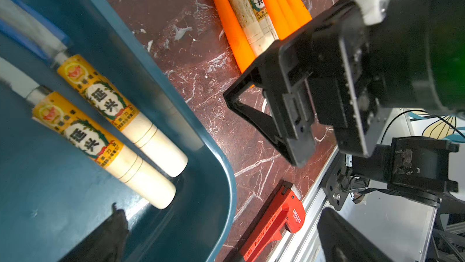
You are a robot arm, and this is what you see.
Question: Camera distance of the orange handle at (244,56), in cm? Number only.
Answer: 24.7

Question: Horizontally speaking, is the orange-handled sickle at (277,17) right of the tool tip? Reply YES or NO.
Answer: YES

Question: In the left-right direction, how far is the dark teal tray at (29,195) from the fingers, in cm? Number only. Positive means right.
Answer: -14.6

Question: Would the dark teal tray at (29,195) remain out ahead of the end effector after it moves 2 cm forward? Reply YES or NO.
Answer: YES

